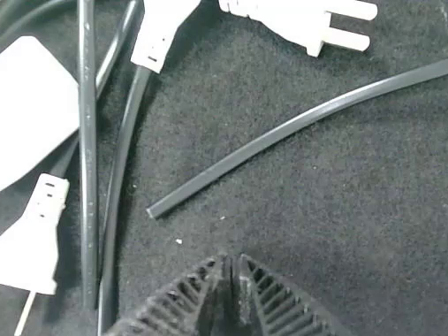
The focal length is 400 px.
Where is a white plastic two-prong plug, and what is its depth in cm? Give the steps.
Pixel: (34, 251)
Edges: (2, 234), (55, 271)
Apparent span = √((55 - 2)² + (271 - 234)²) = 65 px
Real span ≈ 2.1 cm
Depth = focal length × real span / apparent span = 400 × 2.1 / 65 = 12.9 cm
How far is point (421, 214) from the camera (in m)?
0.14
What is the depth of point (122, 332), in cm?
9.1
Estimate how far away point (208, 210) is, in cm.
13.9
